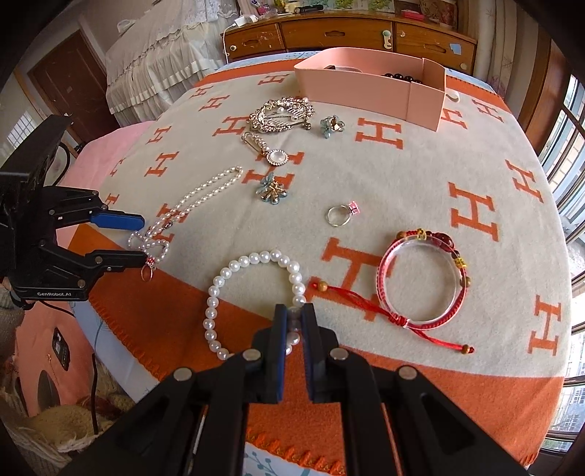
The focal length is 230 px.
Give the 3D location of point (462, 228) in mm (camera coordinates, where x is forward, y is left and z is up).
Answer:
(127, -122, 17)

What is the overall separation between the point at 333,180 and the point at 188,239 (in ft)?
0.41

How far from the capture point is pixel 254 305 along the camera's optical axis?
13.6 centimetres

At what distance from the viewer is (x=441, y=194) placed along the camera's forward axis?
14.2 centimetres

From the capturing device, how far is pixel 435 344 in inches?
4.03

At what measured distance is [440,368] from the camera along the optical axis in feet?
0.31

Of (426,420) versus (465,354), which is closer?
(426,420)

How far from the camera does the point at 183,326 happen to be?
0.14 m

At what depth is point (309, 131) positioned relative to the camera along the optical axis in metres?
0.20

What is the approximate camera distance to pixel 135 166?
26.6 cm

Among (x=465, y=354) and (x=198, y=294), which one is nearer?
(x=465, y=354)

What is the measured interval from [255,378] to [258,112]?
0.26 m

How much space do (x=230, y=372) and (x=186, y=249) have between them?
0.427 feet

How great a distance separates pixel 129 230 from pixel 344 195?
0.739 ft

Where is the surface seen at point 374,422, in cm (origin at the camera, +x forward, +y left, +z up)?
(4.2, -2.1, -4.3)

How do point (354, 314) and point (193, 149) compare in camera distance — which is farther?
point (193, 149)

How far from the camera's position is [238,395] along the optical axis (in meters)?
0.05

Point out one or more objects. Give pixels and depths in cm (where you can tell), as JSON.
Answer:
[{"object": "orange-and-cream blanket", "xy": [421, 176], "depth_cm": 15.2}, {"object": "pink box", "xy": [366, 92], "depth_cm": 18.2}, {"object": "red cord bracelet", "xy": [424, 282]}, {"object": "round pearl bracelet", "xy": [219, 286]}]
